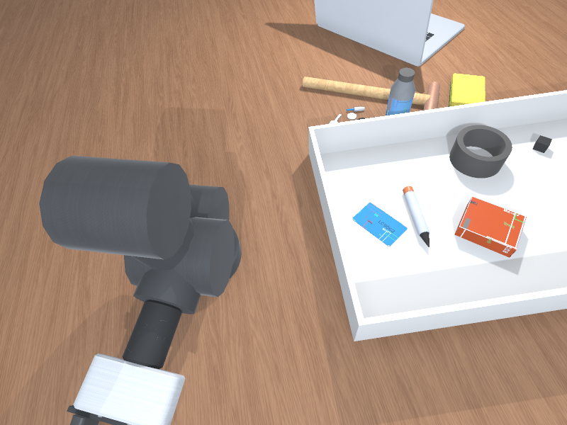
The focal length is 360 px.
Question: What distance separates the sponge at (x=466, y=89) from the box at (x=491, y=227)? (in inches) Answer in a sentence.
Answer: The sponge at (x=466, y=89) and the box at (x=491, y=227) sit about 15 in from each other.

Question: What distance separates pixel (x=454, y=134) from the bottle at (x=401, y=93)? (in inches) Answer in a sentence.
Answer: Pixel (x=454, y=134) and the bottle at (x=401, y=93) sit about 6 in from each other.

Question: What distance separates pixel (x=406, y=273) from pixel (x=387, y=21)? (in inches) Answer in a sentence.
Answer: Pixel (x=406, y=273) and pixel (x=387, y=21) sit about 25 in from each other.

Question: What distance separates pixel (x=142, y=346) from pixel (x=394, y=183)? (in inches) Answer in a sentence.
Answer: Pixel (x=142, y=346) and pixel (x=394, y=183) sit about 21 in from each other.

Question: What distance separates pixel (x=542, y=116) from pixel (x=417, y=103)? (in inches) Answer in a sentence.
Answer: Pixel (x=542, y=116) and pixel (x=417, y=103) sit about 10 in from each other.

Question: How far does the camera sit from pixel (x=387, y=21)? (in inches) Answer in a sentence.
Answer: From the lens, pixel (x=387, y=21) is about 35 in away.

